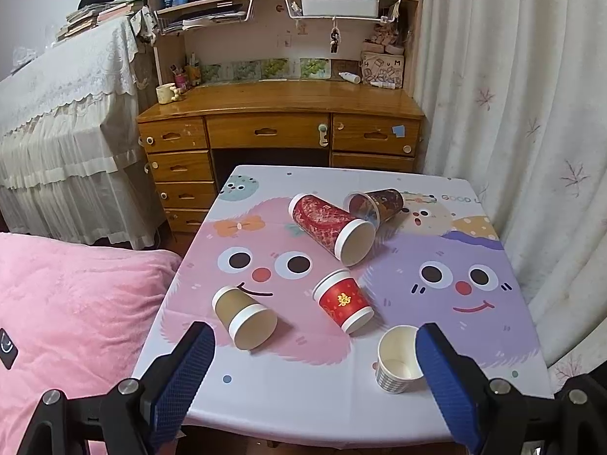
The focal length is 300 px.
Comparing the tan cup at pixel [249, 322] with the large red patterned cup at pixel [347, 236], the object at greater depth is the large red patterned cup.
The real-world length of the tan cup at pixel [249, 322] comes to approximately 11cm.
The true width of the large red patterned cup at pixel [347, 236] is 8cm.
The pink blanket at pixel [78, 309] lies at roughly 66cm from the camera.
